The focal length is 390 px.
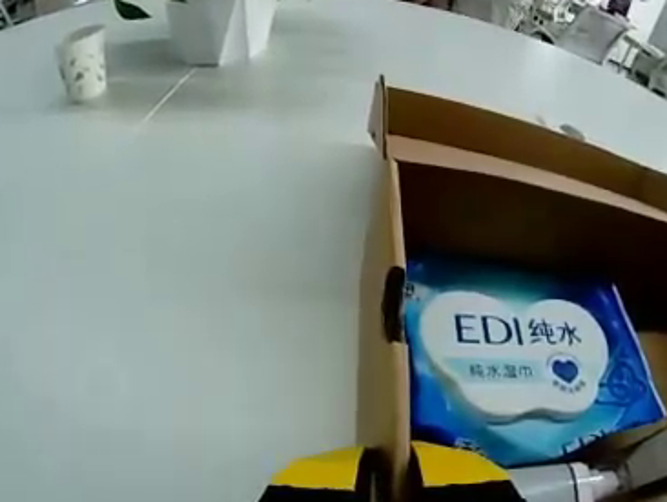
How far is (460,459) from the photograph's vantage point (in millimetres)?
86

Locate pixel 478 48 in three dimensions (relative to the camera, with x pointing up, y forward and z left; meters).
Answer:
(0.388, 0.617, -0.258)

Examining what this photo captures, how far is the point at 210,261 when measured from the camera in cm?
23.7

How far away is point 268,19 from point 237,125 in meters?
0.222

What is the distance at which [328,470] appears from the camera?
0.087 metres

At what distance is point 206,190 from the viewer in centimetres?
28.2

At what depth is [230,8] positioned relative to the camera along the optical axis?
1.223 ft

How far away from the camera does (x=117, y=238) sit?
0.245 meters

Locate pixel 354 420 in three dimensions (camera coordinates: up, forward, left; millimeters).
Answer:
(-84, 178, -9)

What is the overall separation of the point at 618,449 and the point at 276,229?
0.836 feet

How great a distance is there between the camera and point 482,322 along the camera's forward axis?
0.600 ft

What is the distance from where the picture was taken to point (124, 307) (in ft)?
0.689

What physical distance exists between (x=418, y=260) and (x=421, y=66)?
400mm

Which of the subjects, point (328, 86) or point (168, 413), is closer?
point (168, 413)

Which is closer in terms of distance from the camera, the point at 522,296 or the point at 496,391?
the point at 496,391

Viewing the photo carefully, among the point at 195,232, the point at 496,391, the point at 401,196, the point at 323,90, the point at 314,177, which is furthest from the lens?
the point at 323,90

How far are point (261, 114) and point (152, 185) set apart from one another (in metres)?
0.135

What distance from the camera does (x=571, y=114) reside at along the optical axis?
47.6 cm

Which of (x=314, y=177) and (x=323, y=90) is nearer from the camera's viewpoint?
(x=314, y=177)

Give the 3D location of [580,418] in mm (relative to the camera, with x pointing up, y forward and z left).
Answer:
(-81, 144, -117)

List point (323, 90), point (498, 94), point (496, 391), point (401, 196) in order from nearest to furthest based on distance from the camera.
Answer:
point (496, 391) → point (401, 196) → point (323, 90) → point (498, 94)

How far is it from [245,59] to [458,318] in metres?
0.433

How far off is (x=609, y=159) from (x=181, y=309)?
392 millimetres
